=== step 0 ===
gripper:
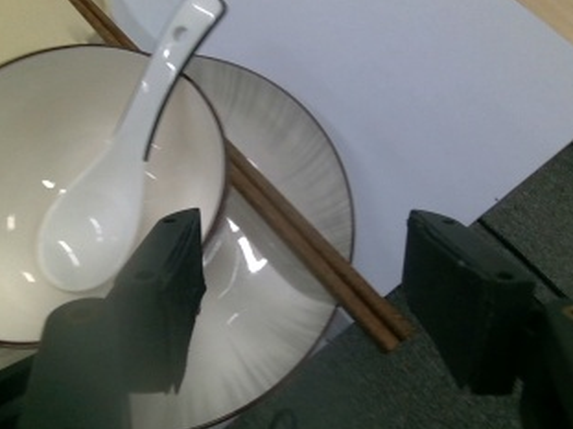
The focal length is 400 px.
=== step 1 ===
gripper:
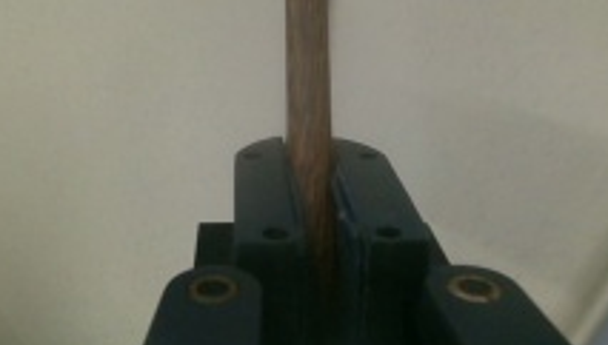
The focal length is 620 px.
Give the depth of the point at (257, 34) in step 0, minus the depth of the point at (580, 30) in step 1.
10.5 cm
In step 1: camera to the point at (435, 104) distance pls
~15.6 cm
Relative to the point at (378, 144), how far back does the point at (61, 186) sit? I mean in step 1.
~4.5 cm
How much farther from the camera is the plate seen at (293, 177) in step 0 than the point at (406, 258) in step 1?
12.4 cm
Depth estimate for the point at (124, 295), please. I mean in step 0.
~6.9 cm
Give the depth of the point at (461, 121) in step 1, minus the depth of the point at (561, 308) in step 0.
8.2 cm
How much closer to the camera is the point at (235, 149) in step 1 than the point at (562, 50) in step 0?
8.7 cm
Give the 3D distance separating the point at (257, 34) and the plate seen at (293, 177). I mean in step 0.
~11.1 cm
